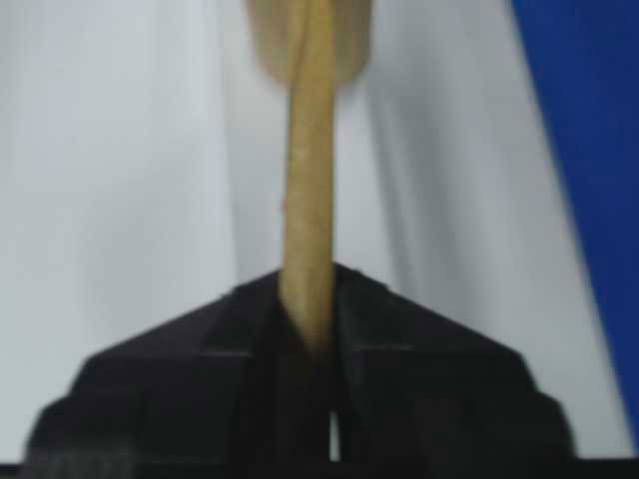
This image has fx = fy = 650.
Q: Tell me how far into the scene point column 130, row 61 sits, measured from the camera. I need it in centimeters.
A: approx. 26.6 centimeters
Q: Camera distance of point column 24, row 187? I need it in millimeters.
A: approx. 242 millimeters
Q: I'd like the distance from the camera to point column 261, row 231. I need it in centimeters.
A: approx. 23.2 centimeters
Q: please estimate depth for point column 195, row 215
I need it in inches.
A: approx. 9.8 inches
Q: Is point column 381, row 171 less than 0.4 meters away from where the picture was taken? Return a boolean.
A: true
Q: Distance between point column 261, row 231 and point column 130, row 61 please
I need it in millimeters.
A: approx. 96 millimeters
